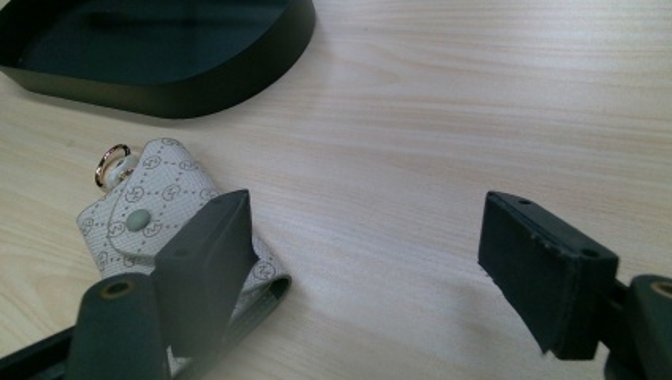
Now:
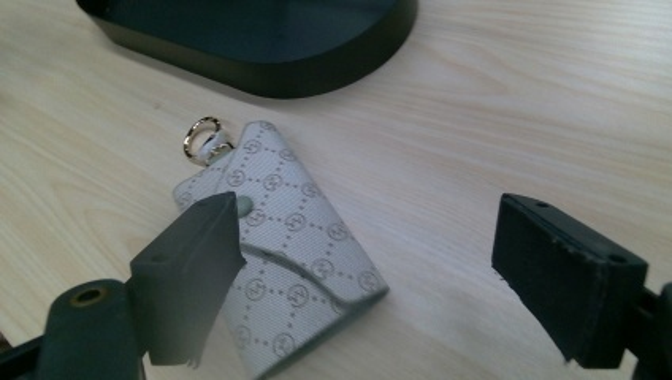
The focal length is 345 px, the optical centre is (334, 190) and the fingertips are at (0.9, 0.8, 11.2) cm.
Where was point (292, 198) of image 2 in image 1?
[190, 204]
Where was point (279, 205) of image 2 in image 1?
[177, 212]
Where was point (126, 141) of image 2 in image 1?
[36, 182]
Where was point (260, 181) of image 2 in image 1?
[159, 193]
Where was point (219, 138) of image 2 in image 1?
[128, 162]
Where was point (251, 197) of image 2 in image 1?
[148, 209]
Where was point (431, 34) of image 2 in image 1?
[327, 39]
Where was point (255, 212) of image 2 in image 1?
[153, 223]
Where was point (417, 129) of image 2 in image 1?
[319, 125]
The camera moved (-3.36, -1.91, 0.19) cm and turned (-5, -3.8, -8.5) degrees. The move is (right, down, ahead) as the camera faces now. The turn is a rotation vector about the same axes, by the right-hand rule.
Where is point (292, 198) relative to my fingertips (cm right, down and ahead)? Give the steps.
In image 1: (190, 204)
Lens distortion: small
Corrected for the turn = (190, 204) rotated by (5, 3.8, 8.5) degrees = (217, 155)
Shift in x = 217 - 292 = -75 px
Pixels from centre = 217 - 334 = -117 px
Depth = (focal length × move right - pixels from centre × move ahead) / shift = (345 × (-3.36) - (-117) × 0.19) / (-75) = (-1159.2 - (-22.23)) / (-75) = -1136.97 / (-75) = 15.2 cm
Right of the camera = (x - centre x) × depth / focal length = (292 - 334) × 15.2 / 345 = -1.9 cm
Down from the camera = (y - centre y) × depth / focal length = (198 - 190) × 15.2 / 345 = 0.4 cm
Offset = (right, down, depth) - fingertips = (-1.9, 0.4, 15.2) - (0.9, 0.8, 11.2) = (-2.8, -0.4, 4.0) cm
Is that point where the fingertips would close? no
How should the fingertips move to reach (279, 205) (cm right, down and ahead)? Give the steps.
In image 1: (177, 212)
Lens distortion: small
Corrected for the turn = (177, 212) rotated by (5, 3.8, 8.5) degrees = (204, 161)
Shift in x = 204 - 279 = -75 px
Pixels from centre = 204 - 334 = -130 px
Depth = (focal length × move right - pixels from centre × move ahead) / shift = (345 × (-3.36) - (-130) × 0.19) / (-75) = (-1159.2 - (-24.7)) / (-75) = -1134.5 / (-75) = 15.1 cm
Right of the camera = (x - centre x) × depth / focal length = (279 - 334) × 15.1 / 345 = -2.4 cm
Down from the camera = (y - centre y) × depth / focal length = (205 - 190) × 15.1 / 345 = 0.7 cm
Offset = (right, down, depth) - fingertips = (-2.4, 0.7, 15.1) - (0.9, 0.8, 11.2) = (-3.3, -0.1, 3.9) cm
Is that point where the fingertips would close? no
